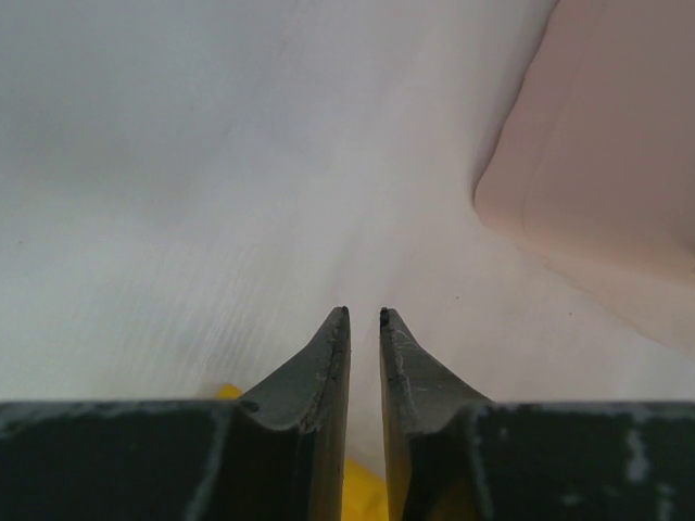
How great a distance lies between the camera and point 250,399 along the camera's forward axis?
0.078m

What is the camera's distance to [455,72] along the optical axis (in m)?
0.222

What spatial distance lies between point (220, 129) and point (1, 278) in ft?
0.275

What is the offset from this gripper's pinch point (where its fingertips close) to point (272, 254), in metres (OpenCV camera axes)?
(-0.036, -0.021, 0.042)

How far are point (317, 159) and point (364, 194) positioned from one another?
0.028 meters

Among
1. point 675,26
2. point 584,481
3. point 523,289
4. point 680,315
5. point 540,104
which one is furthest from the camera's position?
point 523,289

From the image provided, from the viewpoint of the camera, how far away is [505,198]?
21.8 centimetres

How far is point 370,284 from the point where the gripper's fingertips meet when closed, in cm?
7.1

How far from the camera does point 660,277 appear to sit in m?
0.155

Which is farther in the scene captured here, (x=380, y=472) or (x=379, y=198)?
(x=380, y=472)

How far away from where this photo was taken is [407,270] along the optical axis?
0.230m

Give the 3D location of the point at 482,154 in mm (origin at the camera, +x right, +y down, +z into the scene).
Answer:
(71, -55, 241)

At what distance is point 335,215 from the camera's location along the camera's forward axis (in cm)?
20.3

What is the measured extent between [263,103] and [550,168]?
0.125 metres

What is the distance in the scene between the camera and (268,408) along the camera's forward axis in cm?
7.3

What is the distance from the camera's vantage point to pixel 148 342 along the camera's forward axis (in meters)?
0.173

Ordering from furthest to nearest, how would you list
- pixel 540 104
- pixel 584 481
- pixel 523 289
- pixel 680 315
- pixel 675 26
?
pixel 523 289 → pixel 540 104 → pixel 680 315 → pixel 675 26 → pixel 584 481

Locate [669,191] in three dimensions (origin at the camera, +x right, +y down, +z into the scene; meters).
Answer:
(0.108, -0.023, 0.151)

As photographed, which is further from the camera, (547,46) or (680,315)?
(547,46)

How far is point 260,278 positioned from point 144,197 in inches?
2.07

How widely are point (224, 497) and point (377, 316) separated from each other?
193mm

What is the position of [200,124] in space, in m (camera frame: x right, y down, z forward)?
(-0.052, -0.048, 0.167)

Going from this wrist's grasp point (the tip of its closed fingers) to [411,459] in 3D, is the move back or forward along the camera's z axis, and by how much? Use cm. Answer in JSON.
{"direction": "back", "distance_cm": 10.2}

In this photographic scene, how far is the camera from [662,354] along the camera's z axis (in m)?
0.403

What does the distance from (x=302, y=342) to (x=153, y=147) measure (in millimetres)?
99

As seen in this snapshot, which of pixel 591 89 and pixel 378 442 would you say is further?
pixel 378 442

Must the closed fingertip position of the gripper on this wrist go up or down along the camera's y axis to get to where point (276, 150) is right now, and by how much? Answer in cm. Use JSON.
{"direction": "up", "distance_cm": 6.1}
